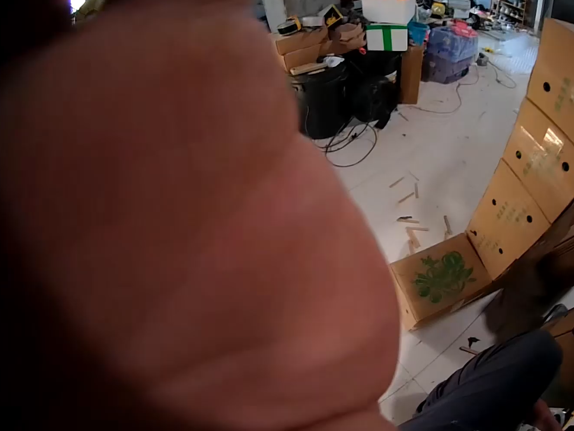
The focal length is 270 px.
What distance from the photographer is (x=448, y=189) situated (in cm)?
101.7

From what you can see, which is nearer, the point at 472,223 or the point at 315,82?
the point at 472,223

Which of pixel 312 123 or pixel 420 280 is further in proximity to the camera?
pixel 312 123

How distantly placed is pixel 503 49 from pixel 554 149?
2540mm

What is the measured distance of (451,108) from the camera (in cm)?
130.8

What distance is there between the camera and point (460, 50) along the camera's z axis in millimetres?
1181

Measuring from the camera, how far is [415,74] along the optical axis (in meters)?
1.23

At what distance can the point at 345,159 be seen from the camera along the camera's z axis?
1.27 metres

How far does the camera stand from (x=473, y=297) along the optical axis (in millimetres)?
669

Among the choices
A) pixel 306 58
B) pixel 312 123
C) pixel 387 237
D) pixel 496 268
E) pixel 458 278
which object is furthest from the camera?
pixel 312 123

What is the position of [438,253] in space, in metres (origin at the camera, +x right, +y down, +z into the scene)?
(0.466, 0.123, 0.725)

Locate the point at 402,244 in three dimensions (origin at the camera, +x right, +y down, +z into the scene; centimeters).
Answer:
(44.7, 11.7, 96.0)

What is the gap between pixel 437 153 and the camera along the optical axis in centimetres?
115.1

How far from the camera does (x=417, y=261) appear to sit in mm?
738

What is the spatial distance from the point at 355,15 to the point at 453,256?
3.944 ft

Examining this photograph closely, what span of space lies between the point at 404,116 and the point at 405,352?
124.1 centimetres

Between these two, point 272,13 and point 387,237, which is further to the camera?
point 272,13

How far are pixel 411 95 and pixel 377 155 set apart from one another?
1.736 feet

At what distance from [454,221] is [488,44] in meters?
2.22

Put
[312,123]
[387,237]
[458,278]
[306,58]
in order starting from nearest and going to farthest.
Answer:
1. [458,278]
2. [387,237]
3. [306,58]
4. [312,123]

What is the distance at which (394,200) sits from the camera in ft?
3.56

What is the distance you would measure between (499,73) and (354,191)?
1658 millimetres

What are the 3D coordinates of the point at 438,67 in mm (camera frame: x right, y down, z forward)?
(985, -1019, 1374)
